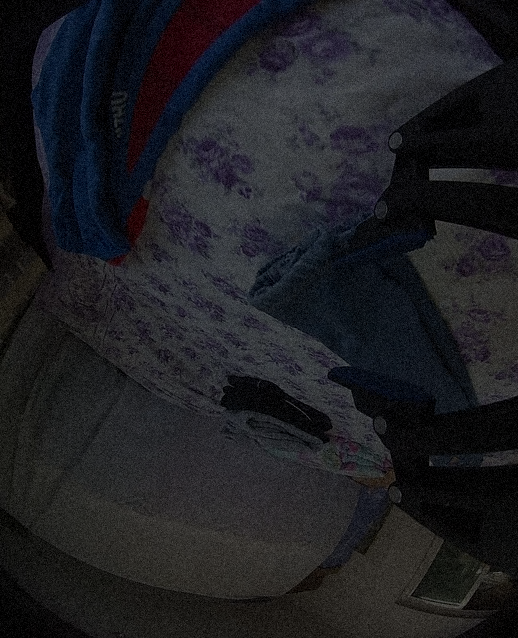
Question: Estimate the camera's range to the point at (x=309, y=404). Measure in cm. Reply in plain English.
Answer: 55.9 cm or so.

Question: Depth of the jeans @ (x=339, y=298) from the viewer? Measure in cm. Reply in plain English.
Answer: I'd estimate 16.3 cm.

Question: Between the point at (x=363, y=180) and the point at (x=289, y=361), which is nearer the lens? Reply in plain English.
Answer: Going with the point at (x=363, y=180).

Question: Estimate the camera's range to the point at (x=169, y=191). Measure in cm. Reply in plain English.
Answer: 17.9 cm from the camera.

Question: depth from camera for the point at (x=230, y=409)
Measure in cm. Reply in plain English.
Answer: Somewhere near 60.7 cm.

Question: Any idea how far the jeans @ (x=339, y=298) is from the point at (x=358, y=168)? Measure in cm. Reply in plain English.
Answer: About 8.6 cm.

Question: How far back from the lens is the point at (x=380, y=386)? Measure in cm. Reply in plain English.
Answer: 8.3 cm from the camera.

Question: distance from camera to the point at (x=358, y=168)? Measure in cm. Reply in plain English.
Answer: The depth is 10.4 cm.

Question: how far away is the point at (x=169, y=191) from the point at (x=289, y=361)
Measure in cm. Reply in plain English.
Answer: roughly 30.5 cm

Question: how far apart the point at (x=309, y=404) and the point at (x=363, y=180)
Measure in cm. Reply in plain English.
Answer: I'd say 53.3 cm.

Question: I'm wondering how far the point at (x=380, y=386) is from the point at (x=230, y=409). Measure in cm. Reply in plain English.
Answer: Estimated: 58.7 cm.

